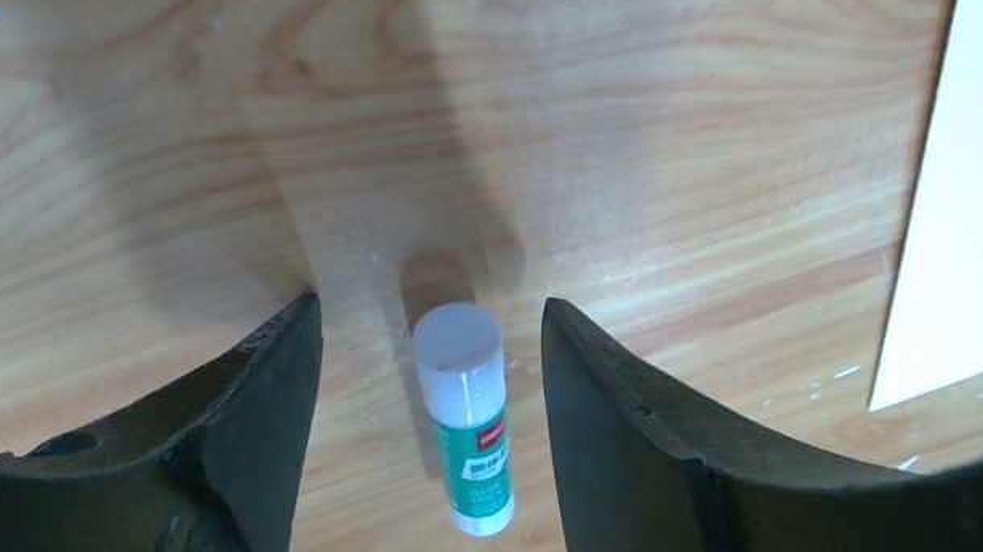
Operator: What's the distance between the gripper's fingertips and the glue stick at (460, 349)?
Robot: 0.4 in
